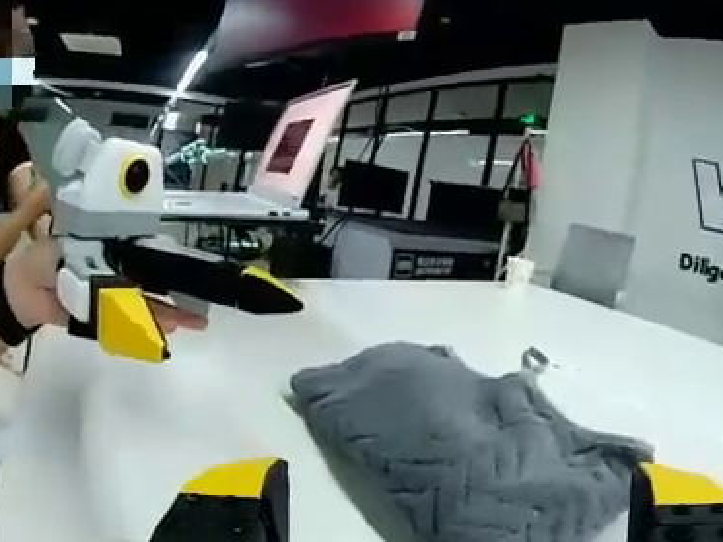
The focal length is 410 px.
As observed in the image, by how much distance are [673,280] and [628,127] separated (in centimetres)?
105.1

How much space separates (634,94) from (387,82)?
3589 mm

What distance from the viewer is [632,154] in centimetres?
209.9

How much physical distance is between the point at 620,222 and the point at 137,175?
103.00 inches

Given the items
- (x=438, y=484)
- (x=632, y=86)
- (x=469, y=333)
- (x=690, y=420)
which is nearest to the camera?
(x=438, y=484)

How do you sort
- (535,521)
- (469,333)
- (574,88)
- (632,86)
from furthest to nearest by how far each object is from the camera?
(574,88)
(632,86)
(469,333)
(535,521)

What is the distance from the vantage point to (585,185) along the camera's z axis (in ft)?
7.76

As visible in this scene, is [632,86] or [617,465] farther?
[632,86]

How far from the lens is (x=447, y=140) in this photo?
4269 mm

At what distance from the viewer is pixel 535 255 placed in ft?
8.78

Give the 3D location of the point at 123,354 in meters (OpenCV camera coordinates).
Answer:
(-0.112, 0.036, 0.165)

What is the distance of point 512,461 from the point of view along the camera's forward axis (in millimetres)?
198

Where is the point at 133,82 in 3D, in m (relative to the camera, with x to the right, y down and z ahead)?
(-3.659, -2.821, 5.146)

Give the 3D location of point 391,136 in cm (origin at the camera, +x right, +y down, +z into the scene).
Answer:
(33.8, -169.5, 502.0)

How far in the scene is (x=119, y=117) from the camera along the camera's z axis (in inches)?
204.29

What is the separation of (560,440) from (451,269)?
2.48 m

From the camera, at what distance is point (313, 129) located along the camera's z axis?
0.73 metres

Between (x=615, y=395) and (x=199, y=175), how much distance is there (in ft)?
18.49

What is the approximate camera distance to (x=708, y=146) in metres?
1.82

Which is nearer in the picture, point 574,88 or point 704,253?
point 704,253

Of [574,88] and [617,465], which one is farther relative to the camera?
[574,88]

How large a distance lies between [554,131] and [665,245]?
1.11 m

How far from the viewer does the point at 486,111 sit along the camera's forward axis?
3.85 metres
